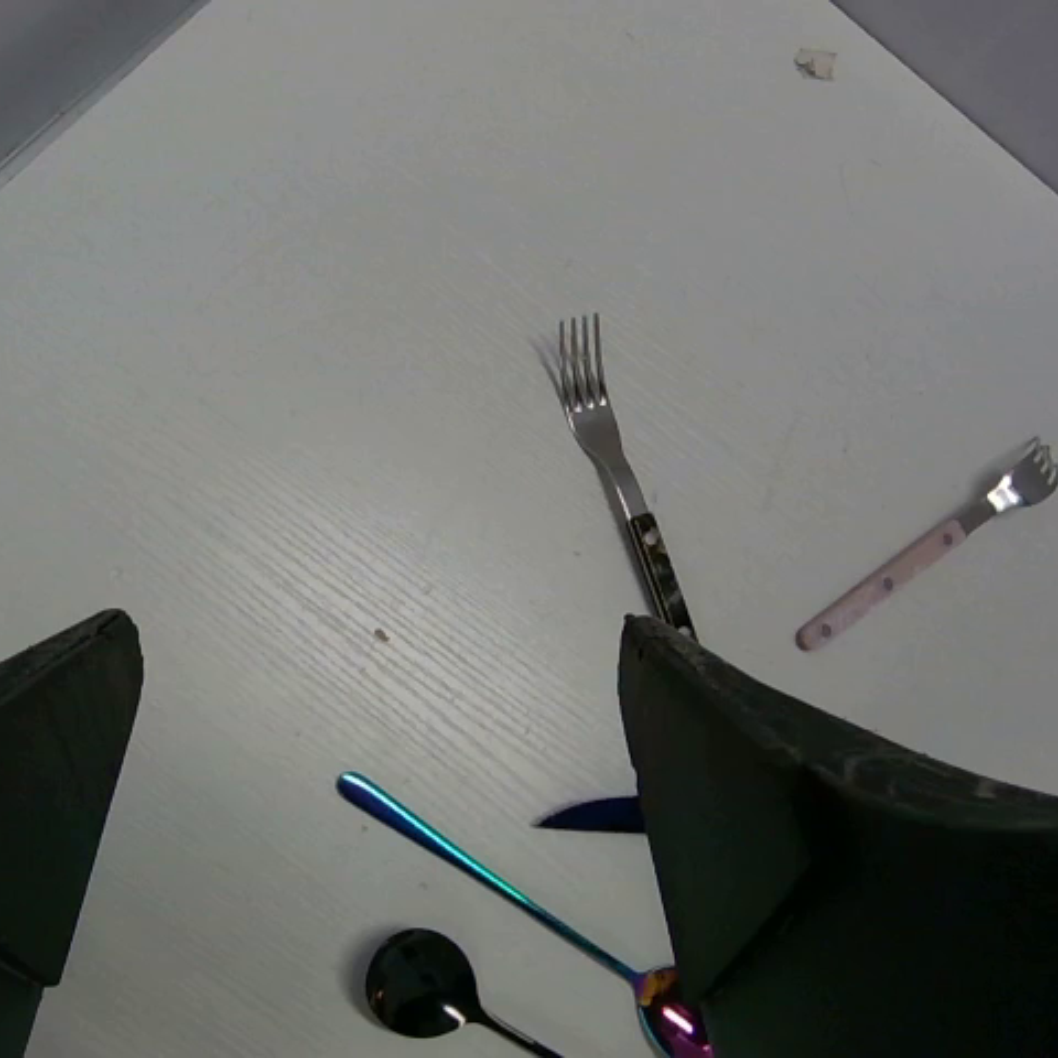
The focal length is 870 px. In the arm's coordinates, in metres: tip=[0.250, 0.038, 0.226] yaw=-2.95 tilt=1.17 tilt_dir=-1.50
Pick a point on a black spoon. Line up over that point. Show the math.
Black spoon: pixel (419, 981)
Spot straight below the gripper: (243, 715)
Offset right in the image ≈ 0.071 m
Offset up in the image ≈ -0.100 m
Image right, in the arm's axes = (cos(yaw), sin(yaw)) = (cos(-2.95), sin(-2.95)) = (-0.982, -0.190)
Image up, in the arm's axes = (-sin(yaw), cos(yaw)) = (0.190, -0.982)
Move = offset right · image right + offset up · image up = 0.071 · (-0.982, -0.190) + (-0.100) · (0.190, -0.982) = (-0.089, 0.085) m
Goal = tip + move = (0.250, 0.038) + (-0.089, 0.085) = (0.161, 0.123) m
Length of the move = √((-0.089)² + 0.085²) = 0.123 m
Lined up before the move (within 0.02 m)? 0.123 ≥ 0.02, so no
